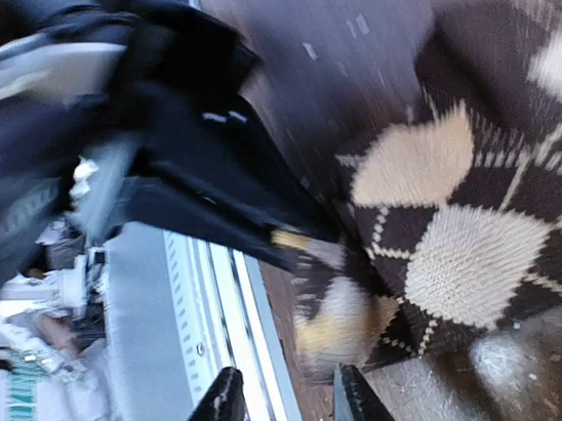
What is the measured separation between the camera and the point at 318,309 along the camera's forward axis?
113 mm

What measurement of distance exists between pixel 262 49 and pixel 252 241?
0.156 meters

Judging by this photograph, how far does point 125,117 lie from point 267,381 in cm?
15.7

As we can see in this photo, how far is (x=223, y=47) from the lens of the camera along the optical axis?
0.134 metres

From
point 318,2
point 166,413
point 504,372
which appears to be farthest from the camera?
point 166,413

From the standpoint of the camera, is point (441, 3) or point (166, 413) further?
point (166, 413)

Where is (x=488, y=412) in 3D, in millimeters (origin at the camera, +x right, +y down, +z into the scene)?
(67, 67, 87)

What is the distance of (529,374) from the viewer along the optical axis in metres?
0.079

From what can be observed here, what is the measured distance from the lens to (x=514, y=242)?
81 mm

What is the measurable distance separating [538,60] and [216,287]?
0.226 m

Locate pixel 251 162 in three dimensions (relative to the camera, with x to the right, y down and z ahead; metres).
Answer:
(-0.010, -0.017, 0.119)

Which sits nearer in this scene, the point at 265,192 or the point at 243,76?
the point at 265,192

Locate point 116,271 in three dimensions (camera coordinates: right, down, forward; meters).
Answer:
(-0.287, 0.109, 0.556)

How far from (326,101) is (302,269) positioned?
8.8 cm

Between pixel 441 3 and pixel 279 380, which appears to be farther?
pixel 279 380

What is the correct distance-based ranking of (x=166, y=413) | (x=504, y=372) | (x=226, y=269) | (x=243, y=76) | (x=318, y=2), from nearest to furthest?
(x=504, y=372), (x=243, y=76), (x=318, y=2), (x=226, y=269), (x=166, y=413)

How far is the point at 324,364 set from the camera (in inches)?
4.27

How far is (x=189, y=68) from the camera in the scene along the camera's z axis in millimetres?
128

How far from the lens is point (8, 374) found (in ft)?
2.112

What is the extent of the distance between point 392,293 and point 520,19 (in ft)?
0.343

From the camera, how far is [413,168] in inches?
4.25

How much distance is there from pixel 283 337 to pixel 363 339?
80 millimetres

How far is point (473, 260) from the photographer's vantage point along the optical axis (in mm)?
89
